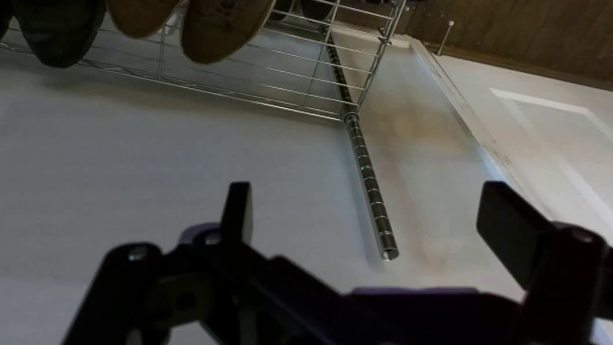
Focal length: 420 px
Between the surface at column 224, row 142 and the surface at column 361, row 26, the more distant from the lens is the surface at column 361, row 26.
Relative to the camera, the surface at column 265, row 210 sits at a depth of 0.550 m.
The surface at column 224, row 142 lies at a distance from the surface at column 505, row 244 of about 0.534 m.
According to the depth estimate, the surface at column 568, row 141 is 1.044 m from the camera.
